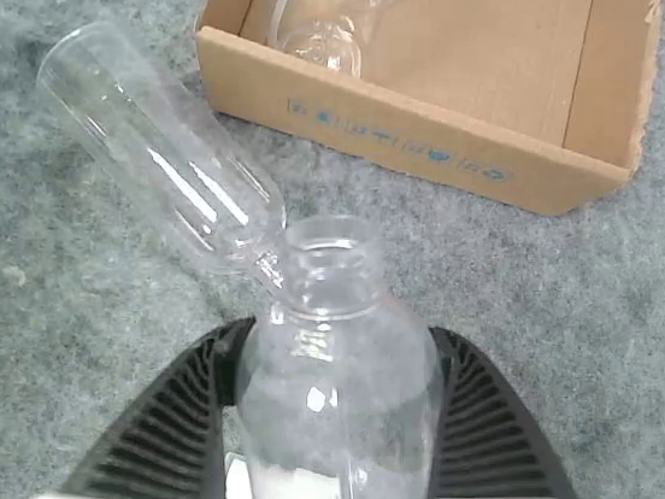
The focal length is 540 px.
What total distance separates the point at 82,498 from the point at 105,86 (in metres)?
0.189

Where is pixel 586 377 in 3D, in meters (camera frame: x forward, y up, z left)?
(0.224, -0.053, -0.105)

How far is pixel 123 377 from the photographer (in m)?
0.206

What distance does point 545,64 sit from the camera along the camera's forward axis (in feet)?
0.814

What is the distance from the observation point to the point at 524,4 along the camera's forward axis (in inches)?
9.98

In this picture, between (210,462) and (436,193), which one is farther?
(436,193)

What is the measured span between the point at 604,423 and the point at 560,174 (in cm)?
10.6

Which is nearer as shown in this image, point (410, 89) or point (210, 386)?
point (210, 386)

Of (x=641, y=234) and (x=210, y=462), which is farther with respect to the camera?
(x=641, y=234)

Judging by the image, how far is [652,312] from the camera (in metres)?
0.234

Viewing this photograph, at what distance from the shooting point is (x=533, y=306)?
0.228 meters

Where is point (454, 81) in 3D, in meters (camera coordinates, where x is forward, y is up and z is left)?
(0.242, 0.075, -0.055)

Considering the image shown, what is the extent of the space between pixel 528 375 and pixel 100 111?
20.5cm

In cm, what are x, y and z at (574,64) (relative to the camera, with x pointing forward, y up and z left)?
(24.9, 8.5, -11.1)

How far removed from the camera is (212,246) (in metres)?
0.217

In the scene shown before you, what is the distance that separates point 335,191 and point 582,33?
14.1 cm

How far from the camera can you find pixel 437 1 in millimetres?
249

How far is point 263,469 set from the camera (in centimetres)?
12.4

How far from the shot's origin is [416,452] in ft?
0.395

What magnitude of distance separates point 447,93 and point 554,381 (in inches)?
5.18

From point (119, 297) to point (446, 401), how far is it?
14.9 cm
